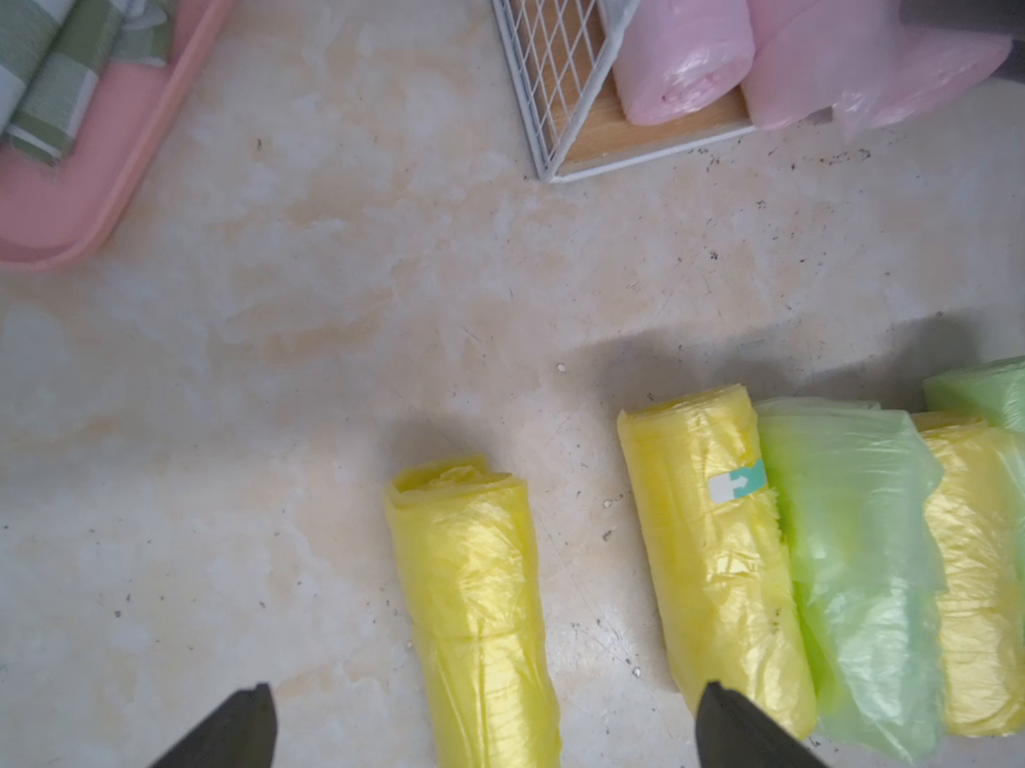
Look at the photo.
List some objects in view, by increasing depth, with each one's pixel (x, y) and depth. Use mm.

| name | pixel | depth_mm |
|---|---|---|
| pink plastic bag roll | [675, 58] | 160 |
| white wire basket | [561, 55] | 166 |
| green plastic bag roll | [853, 482] | 167 |
| green checkered cloth | [45, 126] | 177 |
| yellow plastic bag roll | [718, 556] | 177 |

